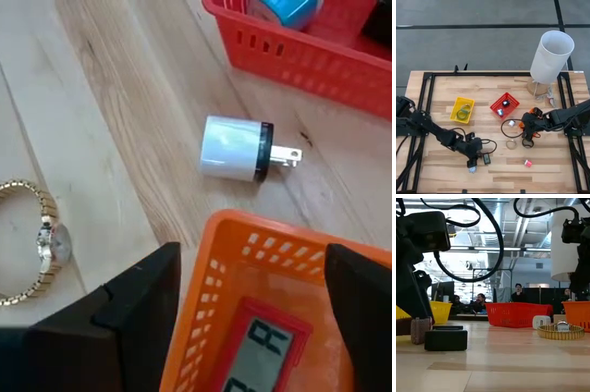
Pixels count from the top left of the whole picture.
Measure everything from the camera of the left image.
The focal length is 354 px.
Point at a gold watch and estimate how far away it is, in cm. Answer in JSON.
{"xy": [8, 240], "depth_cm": 18.9}
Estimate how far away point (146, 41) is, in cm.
21.9
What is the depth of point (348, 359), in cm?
17.6
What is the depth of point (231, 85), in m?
0.213
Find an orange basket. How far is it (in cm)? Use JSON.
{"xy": [302, 279], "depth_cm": 18.4}
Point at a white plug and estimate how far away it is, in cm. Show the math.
Position in the image: (236, 147)
Edge pixels: (201, 144), (301, 158)
Span in the image = √((301 - 201)² + (158 - 144)²) = 101 px
Actual span ≈ 5.2 cm
Depth = focal length × actual span / span in the image = 354 × 5.2 / 101 = 18.2 cm
